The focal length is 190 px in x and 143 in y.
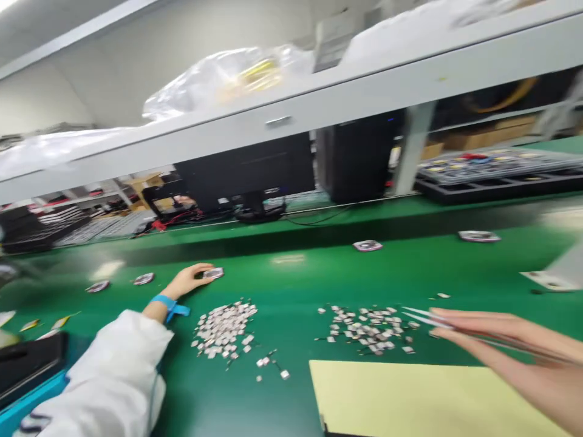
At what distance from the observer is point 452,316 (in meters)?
0.22

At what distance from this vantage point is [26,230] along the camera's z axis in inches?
28.81

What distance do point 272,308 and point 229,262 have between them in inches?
9.08

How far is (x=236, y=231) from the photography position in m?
0.63

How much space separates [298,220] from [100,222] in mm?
1116

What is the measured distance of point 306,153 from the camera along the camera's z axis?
0.64 m

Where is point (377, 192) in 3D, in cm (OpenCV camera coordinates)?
(26.4, -11.2, 72.5)

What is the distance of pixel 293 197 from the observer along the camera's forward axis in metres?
0.82

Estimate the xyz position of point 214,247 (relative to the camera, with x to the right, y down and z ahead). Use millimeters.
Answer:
(-252, 128, 579)

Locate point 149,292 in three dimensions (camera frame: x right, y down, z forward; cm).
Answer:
(-38.6, 27.6, 43.1)

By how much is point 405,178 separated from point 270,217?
44.1 centimetres

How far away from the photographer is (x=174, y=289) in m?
0.34

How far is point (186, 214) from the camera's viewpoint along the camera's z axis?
28.08 inches

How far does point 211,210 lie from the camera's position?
2.364ft

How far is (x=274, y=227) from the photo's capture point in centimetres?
63.1
